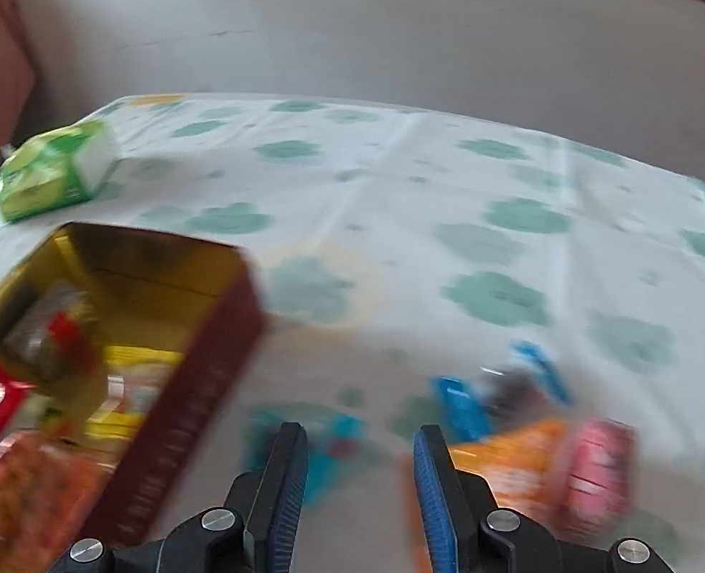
Could you estimate how far the pink packet at column 600, row 473 is from the camera?
(a) 67 mm
(b) 147 mm
Answer:
b
Camera-to-orange packet at column 520, row 452 range?
(a) 93 mm
(b) 157 mm
Answer:
b
Let me check the distance from the orange packet at column 520, row 452 to the surface at column 592, row 341.
(a) 360 mm
(b) 115 mm
(c) 203 mm
Answer:
b
Which is farther away in this picture, the surface at column 457, row 16 or the surface at column 362, row 378?
(a) the surface at column 457, row 16
(b) the surface at column 362, row 378
Answer:
a
Let me know the depth of the surface at column 477, row 167.
(a) 181 mm
(b) 384 mm
Answer:
b
Along the viewing direction, how far away is the surface at column 348, row 238?
(a) 552 mm
(b) 1706 mm
(c) 314 mm
(d) 971 mm
Answer:
c
Give the depth of the surface at column 592, row 341 relative to the camera.
(a) 145 mm
(b) 235 mm
(c) 89 mm
Answer:
b
